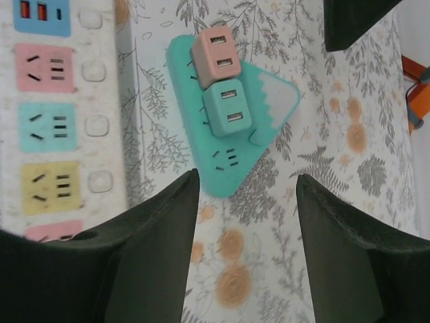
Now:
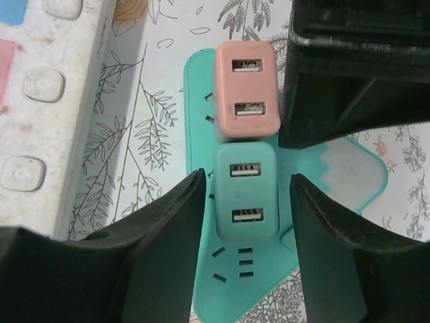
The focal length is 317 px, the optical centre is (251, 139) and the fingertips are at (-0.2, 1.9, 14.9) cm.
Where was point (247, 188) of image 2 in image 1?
[232, 103]
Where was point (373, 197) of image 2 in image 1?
[294, 108]
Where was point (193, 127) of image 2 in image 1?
[183, 84]
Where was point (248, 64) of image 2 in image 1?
[218, 39]
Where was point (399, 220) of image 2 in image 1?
[314, 127]
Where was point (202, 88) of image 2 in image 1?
[183, 60]
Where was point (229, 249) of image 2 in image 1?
[221, 151]
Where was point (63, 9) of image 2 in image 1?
[92, 22]
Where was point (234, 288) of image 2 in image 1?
[229, 172]
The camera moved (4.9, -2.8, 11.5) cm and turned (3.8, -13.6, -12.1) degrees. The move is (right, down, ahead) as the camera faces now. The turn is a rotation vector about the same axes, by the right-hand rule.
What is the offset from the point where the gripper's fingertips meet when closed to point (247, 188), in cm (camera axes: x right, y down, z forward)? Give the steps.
In image 1: (232, 103)
Lens distortion: small
Corrected for the turn = (232, 103) rotated by (-3.8, 13.6, 12.1) degrees = (313, 128)
Shift in x = 313 − 247 = 66 px
Pixels from centre = 313 − 251 = 62 px
Depth = (focal length × move right − pixels from centre × move ahead) / shift = (317 × 4.9 − 62 × 11.5) / 66 = (1553.3 − 713) / 66 = 840.3 / 66 = 12.7 cm
Right of the camera = (x − centre x) × depth / focal length = (247 − 251) × 12.7 / 317 = -0.2 cm
Down from the camera = (y − centre y) × depth / focal length = (188 − 139) × 12.7 / 317 = 2.0 cm
Offset = (right, down, depth) − fingertips = (-0.2, 2.0, 12.7) − (-0.2, 1.9, 14.9) = (0.0, 0.1, -2.2) cm
Between the fingers? maybe
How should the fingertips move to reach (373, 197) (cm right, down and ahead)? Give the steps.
In image 1: (294, 108)
Lens distortion: small
Corrected for the turn = (294, 108) rotated by (-3.8, 13.6, 12.1) degrees = (378, 146)
Shift in y = 146 − 197 = -51 px
Pixels from centre = 146 − 139 = 7 px
Depth = (focal length × move down − pixels from centre × move ahead) / shift = (317 × (-2.8) − 7 × 11.5) / (-51) = (-887.6 − 80.5) / (-51) = -968.1 / (-51) = 19.0 cm
Right of the camera = (x − centre x) × depth / focal length = (373 − 251) × 19.0 / 317 = 7.3 cm
Down from the camera = (y − centre y) × depth / focal length = (197 − 139) × 19.0 / 317 = 3.5 cm
Offset = (right, down, depth) − fingertips = (7.3, 3.5, 19.0) − (-0.2, 1.9, 14.9) = (7.5, 1.6, 4.1) cm
Between the fingers? no
